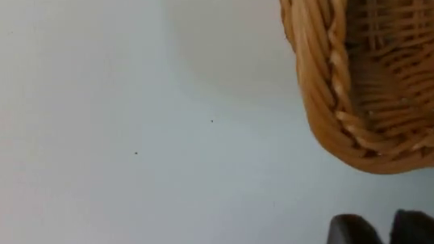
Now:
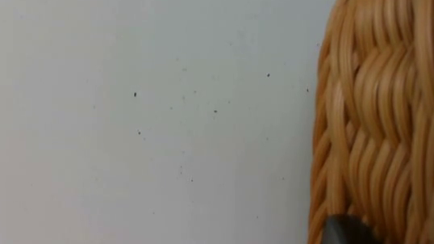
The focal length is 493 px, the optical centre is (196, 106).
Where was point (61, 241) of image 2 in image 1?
out of view
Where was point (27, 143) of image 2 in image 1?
out of view
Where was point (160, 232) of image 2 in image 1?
out of view
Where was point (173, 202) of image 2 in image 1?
out of view
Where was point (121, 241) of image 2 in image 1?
out of view
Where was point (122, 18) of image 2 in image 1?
out of view
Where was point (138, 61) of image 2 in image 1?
out of view
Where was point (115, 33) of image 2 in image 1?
out of view
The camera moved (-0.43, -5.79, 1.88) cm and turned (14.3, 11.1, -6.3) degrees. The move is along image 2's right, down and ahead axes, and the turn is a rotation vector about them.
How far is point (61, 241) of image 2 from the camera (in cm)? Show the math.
Match in image 1: out of view, so can't triangulate
Depth ≈ 18.4 cm
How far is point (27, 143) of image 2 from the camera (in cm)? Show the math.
Match in image 1: out of view, so can't triangulate
Depth ≈ 17.7 cm
